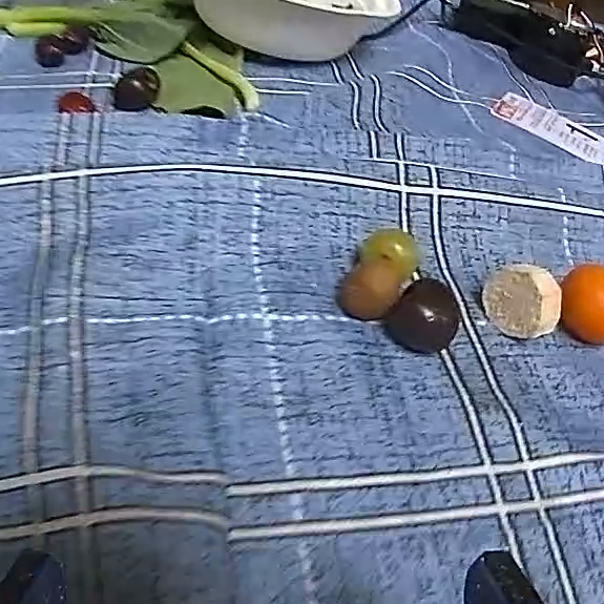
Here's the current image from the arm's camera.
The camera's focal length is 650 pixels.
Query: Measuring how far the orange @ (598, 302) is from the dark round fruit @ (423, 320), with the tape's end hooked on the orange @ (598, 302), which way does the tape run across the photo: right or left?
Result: Left.
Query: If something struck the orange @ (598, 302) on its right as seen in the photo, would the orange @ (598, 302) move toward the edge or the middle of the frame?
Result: The middle.
